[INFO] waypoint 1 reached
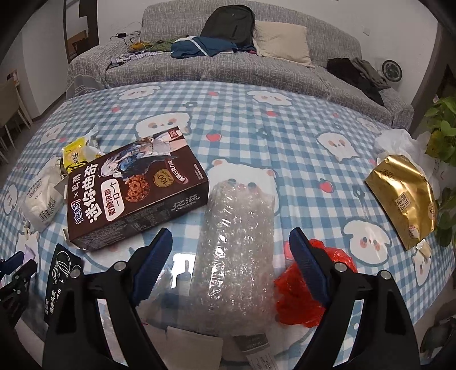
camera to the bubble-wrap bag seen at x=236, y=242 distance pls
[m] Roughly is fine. That's 0.17 meters.
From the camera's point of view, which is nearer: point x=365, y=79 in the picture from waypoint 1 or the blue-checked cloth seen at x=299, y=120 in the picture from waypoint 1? Pretty sure it's the blue-checked cloth seen at x=299, y=120 in the picture from waypoint 1.
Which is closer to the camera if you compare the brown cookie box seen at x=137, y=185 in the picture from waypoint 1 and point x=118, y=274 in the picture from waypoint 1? Point x=118, y=274 in the picture from waypoint 1, I think.
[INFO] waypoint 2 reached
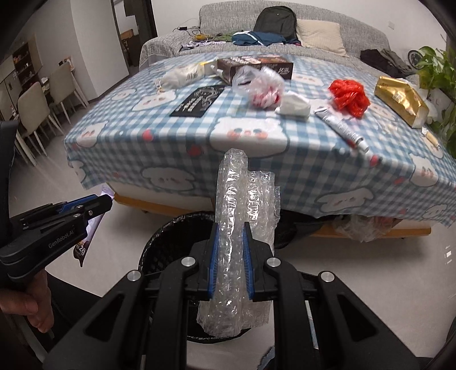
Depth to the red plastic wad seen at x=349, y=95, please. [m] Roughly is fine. 0.22 meters, roughly.
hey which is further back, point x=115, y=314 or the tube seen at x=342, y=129 The tube seen at x=342, y=129 is deeper.
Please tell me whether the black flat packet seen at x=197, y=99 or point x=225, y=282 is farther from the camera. The black flat packet seen at x=197, y=99 is the more distant one.
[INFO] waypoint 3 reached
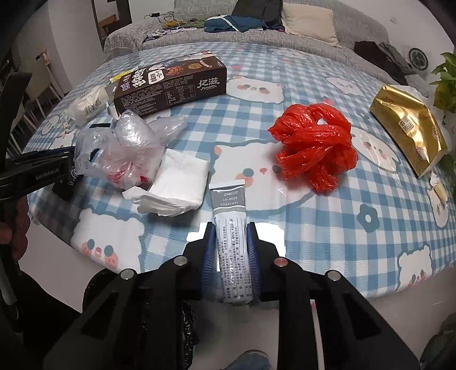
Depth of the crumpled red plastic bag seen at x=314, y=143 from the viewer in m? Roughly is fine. The camera is 0.12 meters from the crumpled red plastic bag seen at x=314, y=143.
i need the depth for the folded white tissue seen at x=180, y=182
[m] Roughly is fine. 0.13 meters.
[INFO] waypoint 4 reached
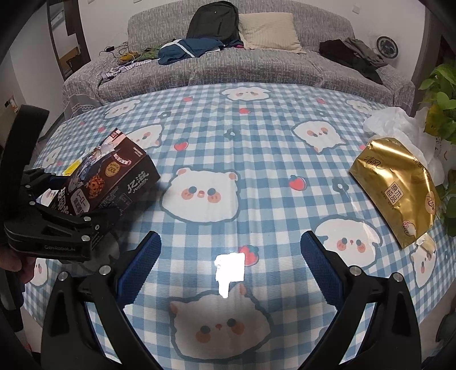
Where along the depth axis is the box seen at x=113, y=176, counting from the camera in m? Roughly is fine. 0.14 meters, roughly.
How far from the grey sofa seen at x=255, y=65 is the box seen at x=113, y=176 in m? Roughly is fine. The distance is about 0.82 meters.
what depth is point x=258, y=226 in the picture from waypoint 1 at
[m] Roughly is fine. Depth: 0.18 meters.
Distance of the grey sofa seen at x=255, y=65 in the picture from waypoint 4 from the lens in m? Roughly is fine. Its depth is about 0.69 meters.
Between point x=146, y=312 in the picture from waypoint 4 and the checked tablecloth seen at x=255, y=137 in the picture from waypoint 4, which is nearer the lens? That would be point x=146, y=312 in the picture from waypoint 4.
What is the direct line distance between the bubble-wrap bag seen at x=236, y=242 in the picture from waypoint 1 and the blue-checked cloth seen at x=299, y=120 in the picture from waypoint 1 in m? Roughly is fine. Straight line: 0.28 meters.
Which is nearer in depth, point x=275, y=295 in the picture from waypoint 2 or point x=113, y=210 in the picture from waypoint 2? It's point x=275, y=295 in the picture from waypoint 2.
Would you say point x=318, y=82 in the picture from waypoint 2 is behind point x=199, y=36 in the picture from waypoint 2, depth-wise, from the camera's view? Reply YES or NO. NO.
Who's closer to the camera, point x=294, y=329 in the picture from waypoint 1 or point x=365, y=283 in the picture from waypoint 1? The closer one is point x=365, y=283 in the picture from waypoint 1.
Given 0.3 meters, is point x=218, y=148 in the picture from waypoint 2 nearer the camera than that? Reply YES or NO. YES.
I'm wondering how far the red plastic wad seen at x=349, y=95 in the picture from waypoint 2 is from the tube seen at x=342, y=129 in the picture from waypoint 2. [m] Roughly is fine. Estimated: 0.09 meters.
